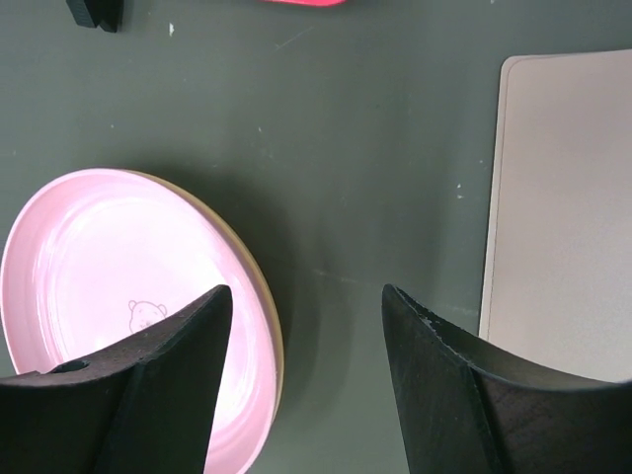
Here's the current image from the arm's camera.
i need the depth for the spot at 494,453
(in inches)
Approximately 2.5 in.
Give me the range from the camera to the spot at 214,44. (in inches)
Approximately 8.3 in.
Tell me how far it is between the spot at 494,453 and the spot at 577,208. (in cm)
Approximately 14.7 cm.
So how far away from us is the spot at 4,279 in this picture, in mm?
Approximately 241 mm.
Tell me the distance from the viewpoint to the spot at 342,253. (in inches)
Approximately 8.3 in.
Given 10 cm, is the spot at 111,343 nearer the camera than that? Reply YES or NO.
NO.
